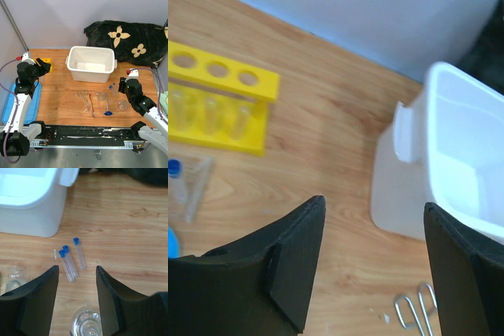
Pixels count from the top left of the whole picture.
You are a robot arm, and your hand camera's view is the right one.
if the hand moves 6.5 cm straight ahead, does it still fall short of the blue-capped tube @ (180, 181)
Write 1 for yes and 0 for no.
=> 1
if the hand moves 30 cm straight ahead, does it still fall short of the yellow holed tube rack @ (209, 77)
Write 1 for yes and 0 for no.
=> 0
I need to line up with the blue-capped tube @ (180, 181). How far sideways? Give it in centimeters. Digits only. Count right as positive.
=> -23.6
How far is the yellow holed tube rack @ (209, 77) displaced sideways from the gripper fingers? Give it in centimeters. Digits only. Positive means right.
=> -18.4
